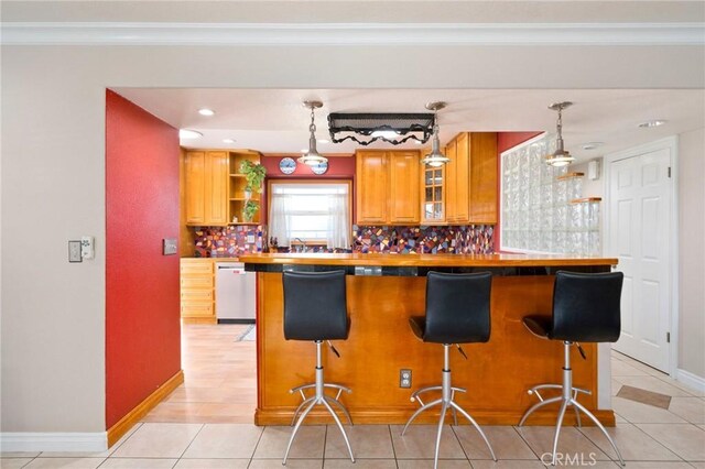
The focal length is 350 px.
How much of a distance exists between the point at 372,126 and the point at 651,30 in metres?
1.80

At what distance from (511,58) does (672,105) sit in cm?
126

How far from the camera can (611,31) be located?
85.0 inches

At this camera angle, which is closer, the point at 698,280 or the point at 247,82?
the point at 247,82

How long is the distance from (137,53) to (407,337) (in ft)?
8.33

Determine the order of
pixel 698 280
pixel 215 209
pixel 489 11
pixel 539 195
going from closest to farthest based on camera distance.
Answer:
1. pixel 489 11
2. pixel 698 280
3. pixel 539 195
4. pixel 215 209

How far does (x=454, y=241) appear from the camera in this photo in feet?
17.8

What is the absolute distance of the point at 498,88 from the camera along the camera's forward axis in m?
2.22

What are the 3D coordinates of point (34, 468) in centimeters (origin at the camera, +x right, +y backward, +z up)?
(-179, -200, -132)

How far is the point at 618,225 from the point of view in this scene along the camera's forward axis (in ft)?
12.6

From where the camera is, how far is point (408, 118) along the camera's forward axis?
2.66m

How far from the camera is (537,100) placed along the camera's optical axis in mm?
2396

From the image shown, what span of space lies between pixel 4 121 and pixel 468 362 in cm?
334

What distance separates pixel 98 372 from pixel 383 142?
13.3 feet

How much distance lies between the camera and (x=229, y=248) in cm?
557

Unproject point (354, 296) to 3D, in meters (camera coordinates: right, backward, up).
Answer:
(0.01, -2.49, -0.44)

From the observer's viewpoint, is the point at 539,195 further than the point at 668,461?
Yes

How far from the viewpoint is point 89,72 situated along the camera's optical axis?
7.19 feet

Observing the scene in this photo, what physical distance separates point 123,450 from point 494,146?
14.9ft

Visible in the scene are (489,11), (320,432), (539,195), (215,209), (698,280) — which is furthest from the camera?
(215,209)

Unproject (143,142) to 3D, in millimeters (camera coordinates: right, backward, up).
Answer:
(-1522, -2586, 671)

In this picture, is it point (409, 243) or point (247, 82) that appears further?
point (409, 243)

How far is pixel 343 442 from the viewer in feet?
7.42
